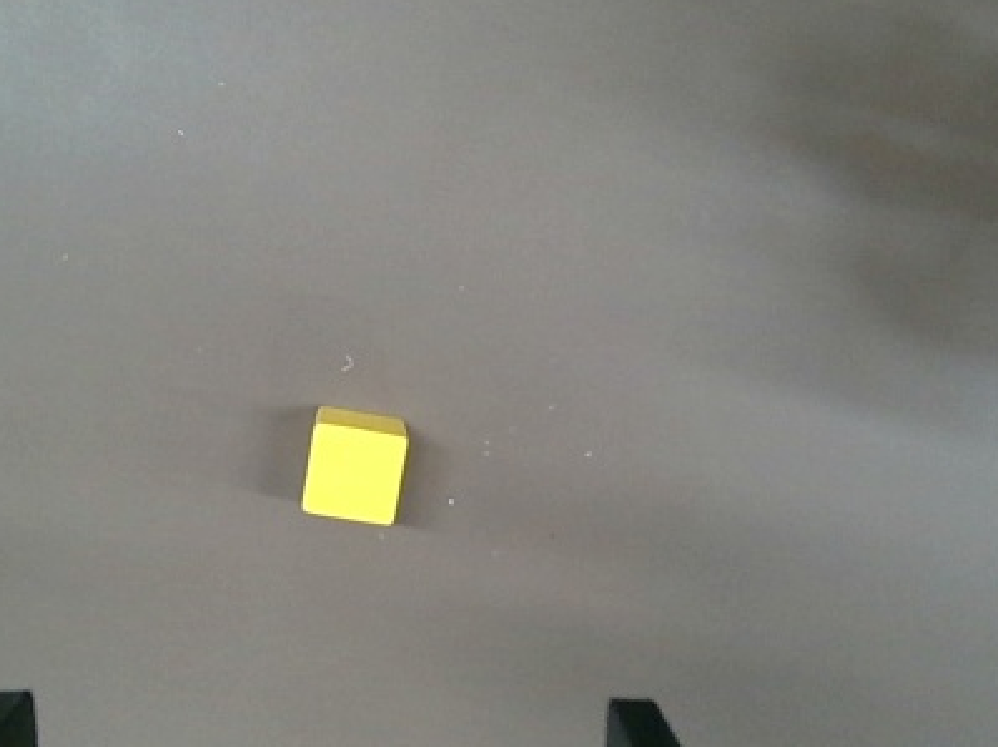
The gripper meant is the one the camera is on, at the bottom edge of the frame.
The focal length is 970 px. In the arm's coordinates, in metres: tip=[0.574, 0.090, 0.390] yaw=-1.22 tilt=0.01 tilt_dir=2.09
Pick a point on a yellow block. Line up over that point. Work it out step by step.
Yellow block: at (357, 447)
Going straight down, the gripper lands at: (379, 392)
Error right in the picture ≈ -0.011 m
Error up in the picture ≈ -0.021 m
Picture right, in the arm's axes = (cos(yaw), sin(yaw)) = (cos(-1.22), sin(-1.22)) = (0.344, -0.939)
Picture up, in the arm's axes = (-sin(yaw), cos(yaw)) = (0.939, 0.344)
Move = error right · picture right + error up · picture up = -0.011 · (0.344, -0.939) + (-0.021) · (0.939, 0.344) = (-0.024, 0.003) m
New position = tip + move = (0.574, 0.090) + (-0.024, 0.003) = (0.550, 0.093) m
Length of the move = √((-0.024)² + 0.003²) = 0.024 m
Already lined up (within 0.02 m)? 0.024 ≥ 0.02, so no
